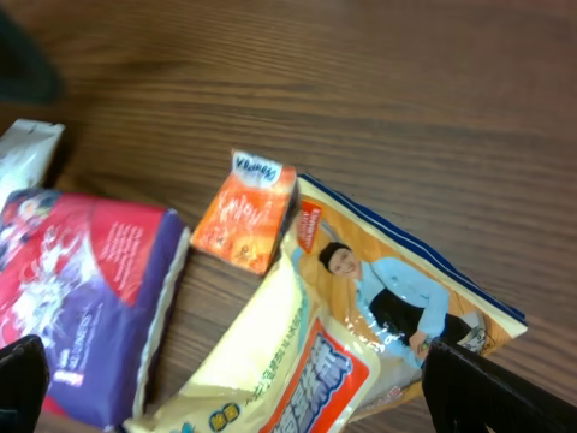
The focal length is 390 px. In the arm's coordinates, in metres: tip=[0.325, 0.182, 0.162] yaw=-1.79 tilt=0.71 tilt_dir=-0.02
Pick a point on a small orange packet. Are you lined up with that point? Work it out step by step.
Small orange packet: at (238, 229)
Spot straight below the gripper: (273, 338)
Gap right in the picture ≈ -0.022 m
Gap up in the picture ≈ 0.067 m
Picture right, in the arm's axes = (cos(yaw), sin(yaw)) = (cos(-1.79), sin(-1.79)) = (-0.217, -0.976)
Picture up, in the arm's axes = (-sin(yaw), cos(yaw)) = (0.976, -0.217)
Move = gap right * picture right + gap up * picture up = -0.022 * (-0.217, -0.976) + 0.067 * (0.976, -0.217) = (0.070, 0.007) m
New position = tip + move = (0.325, 0.182) + (0.070, 0.007) = (0.395, 0.189) m
Distance to move = sqrt(0.070^2 + 0.007^2) = 0.070 m
Lined up (within 0.02 m)? 0.070 >= 0.02, so no
